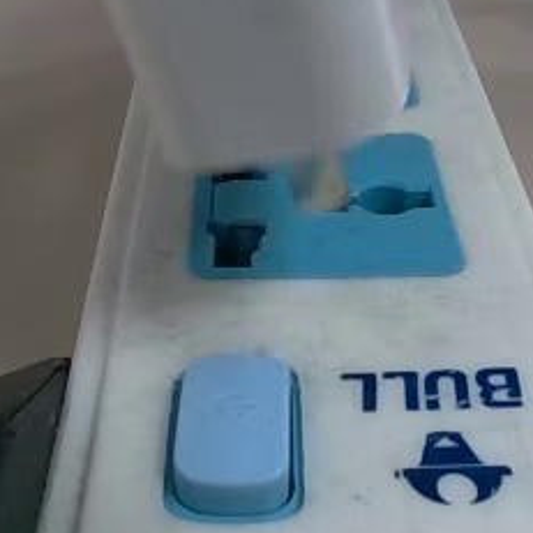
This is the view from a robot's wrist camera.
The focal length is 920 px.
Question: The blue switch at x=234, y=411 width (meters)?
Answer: 0.012 m

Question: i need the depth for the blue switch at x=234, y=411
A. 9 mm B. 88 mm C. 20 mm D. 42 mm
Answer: B. 88 mm

